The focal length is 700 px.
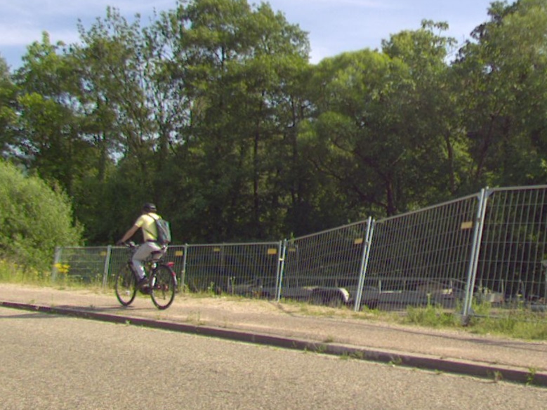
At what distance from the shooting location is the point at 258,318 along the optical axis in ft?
34.0

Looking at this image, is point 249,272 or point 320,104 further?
point 249,272

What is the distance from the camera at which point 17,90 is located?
40345 millimetres

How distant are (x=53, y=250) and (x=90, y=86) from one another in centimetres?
1837

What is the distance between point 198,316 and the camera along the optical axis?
10970mm

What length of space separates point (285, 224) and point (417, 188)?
21.4 ft

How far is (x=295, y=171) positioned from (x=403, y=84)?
353 inches

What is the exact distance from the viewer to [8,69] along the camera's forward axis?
44.0 metres

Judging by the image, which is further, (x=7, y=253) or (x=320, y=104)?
(x=320, y=104)

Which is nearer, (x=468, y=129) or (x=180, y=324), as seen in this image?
(x=180, y=324)

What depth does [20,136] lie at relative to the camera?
44315 mm

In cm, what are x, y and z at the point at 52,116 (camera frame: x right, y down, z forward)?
(-1175, -461, 3967)

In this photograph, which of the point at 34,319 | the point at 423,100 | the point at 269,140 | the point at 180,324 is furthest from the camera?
the point at 269,140

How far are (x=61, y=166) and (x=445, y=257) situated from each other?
23.3 meters

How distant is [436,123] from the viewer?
26.4m

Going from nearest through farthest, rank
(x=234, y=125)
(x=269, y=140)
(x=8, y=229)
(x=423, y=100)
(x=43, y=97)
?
(x=8, y=229), (x=423, y=100), (x=234, y=125), (x=269, y=140), (x=43, y=97)

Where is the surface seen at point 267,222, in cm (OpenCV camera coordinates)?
(-18, 80, 3332)

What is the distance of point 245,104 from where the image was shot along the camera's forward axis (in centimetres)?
3598

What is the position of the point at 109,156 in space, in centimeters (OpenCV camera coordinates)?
(-931, -268, 4200)

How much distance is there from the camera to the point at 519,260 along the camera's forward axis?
2578 cm

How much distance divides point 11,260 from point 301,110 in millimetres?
15046

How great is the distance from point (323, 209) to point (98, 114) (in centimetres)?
1384

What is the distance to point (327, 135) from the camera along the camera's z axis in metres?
26.7
